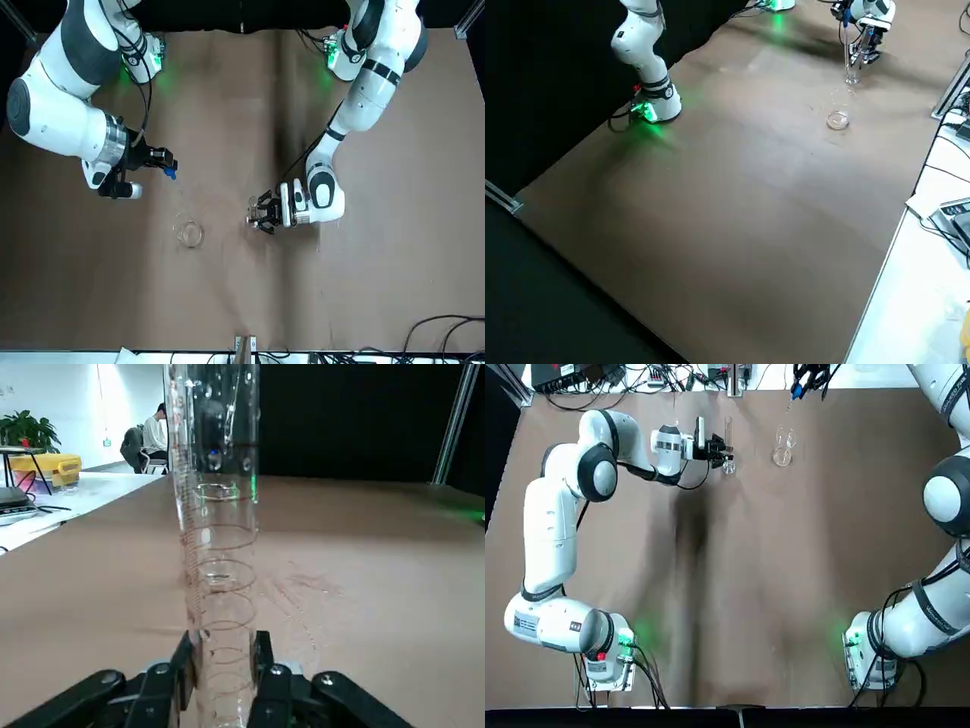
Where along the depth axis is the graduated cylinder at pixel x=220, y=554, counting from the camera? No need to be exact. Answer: ~4 inches
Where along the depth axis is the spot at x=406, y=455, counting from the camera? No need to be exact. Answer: ~50 inches
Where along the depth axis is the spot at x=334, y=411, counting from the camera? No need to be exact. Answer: ~47 inches
